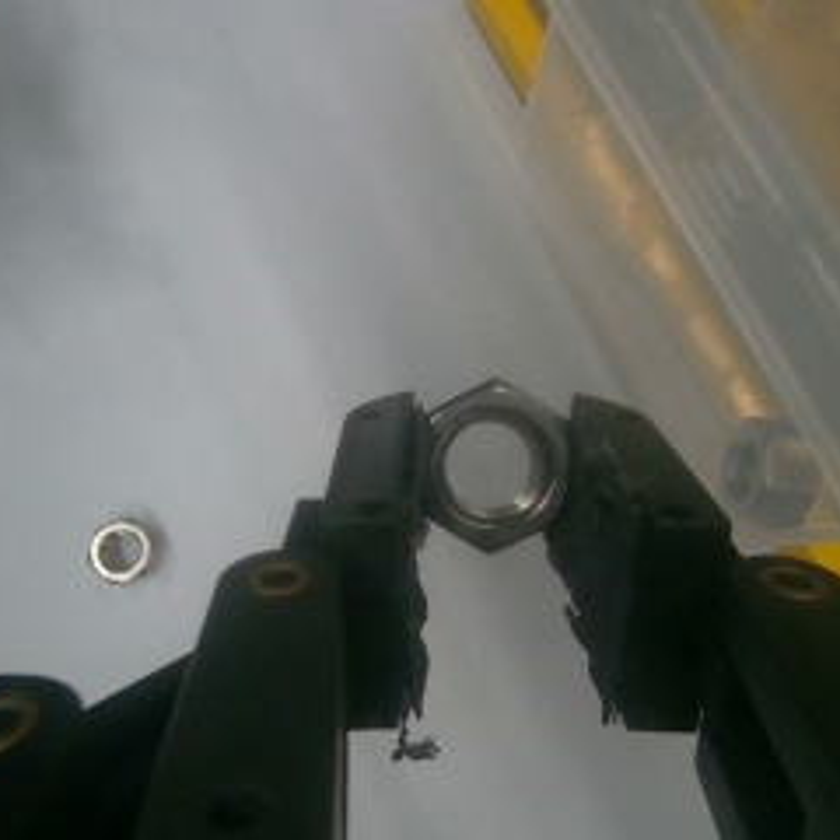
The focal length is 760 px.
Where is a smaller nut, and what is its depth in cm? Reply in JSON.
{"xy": [124, 547], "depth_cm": 27.4}
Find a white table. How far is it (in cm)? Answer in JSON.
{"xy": [113, 264], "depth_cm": 30.0}
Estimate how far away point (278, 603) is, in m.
0.07
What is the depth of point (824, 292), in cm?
21.6
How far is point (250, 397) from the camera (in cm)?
29.1
